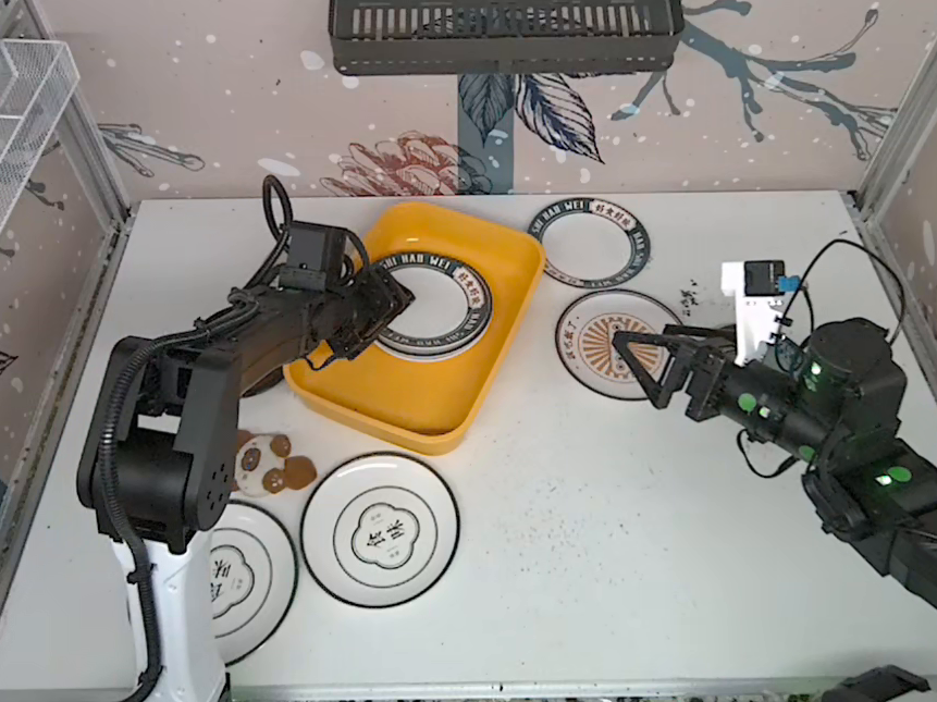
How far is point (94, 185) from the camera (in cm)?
120.2
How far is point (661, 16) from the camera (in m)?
0.938
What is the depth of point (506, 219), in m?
1.199
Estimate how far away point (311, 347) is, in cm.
78.4
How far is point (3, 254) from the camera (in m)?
0.997
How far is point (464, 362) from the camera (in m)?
1.018
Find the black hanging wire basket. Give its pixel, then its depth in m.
(619, 12), 0.954 m
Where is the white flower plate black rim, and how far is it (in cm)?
(380, 529), 89.4 cm
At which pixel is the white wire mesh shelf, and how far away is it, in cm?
(23, 85), 93.9 cm
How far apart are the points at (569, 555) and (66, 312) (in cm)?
78.9
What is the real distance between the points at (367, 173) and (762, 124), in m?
0.599
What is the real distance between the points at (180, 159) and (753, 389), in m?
0.901
